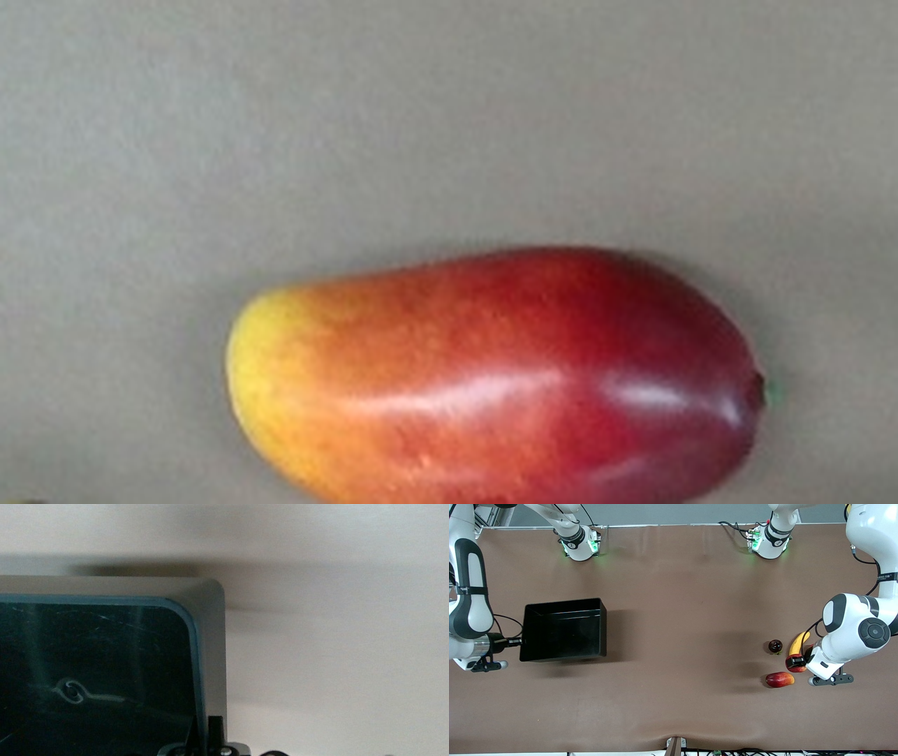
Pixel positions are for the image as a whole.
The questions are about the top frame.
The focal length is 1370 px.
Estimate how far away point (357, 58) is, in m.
0.337
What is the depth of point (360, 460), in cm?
30.0
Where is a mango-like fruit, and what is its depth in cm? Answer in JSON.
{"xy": [498, 388], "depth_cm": 29.2}
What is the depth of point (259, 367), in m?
0.306
